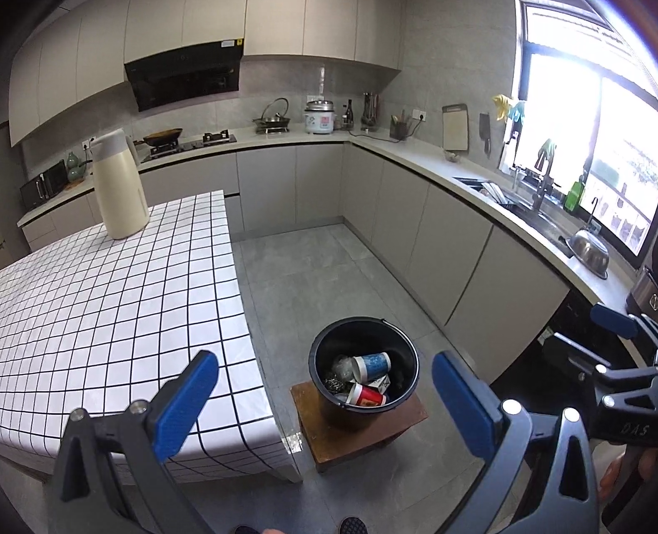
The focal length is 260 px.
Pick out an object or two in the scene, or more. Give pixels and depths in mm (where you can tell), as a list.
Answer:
- black bucket (407, 362): 542 mm
- steel bowl (590, 250)
- blue paper cup (372, 364): 570 mm
- red cup (367, 396): 512 mm
- cream thermos jug (120, 187): 417 mm
- checkered table (101, 321)

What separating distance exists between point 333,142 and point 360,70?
100.0 centimetres

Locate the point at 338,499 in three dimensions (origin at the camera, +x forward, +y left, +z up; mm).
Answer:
(689, -47, -914)

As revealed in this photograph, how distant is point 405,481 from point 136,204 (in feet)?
4.40

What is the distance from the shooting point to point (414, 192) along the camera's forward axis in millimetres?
1345

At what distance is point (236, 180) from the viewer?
1.68m

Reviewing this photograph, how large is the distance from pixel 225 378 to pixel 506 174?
68.36 inches

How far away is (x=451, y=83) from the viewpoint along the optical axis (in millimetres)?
1336

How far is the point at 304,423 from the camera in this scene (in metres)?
0.59

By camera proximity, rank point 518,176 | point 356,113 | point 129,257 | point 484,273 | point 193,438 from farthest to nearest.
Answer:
point 356,113 > point 518,176 > point 484,273 > point 129,257 > point 193,438

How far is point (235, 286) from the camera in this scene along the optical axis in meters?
0.38

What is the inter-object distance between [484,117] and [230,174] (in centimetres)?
179.9

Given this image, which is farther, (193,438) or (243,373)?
(243,373)

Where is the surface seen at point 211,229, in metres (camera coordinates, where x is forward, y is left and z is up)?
(0.508, 0.255, 0.084)

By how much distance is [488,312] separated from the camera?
3.351ft

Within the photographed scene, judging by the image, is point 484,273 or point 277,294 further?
point 277,294

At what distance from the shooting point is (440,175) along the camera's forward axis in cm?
113.8

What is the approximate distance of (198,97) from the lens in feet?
5.15
